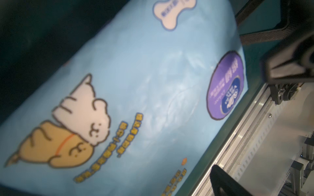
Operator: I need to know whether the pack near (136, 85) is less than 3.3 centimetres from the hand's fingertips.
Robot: Nope
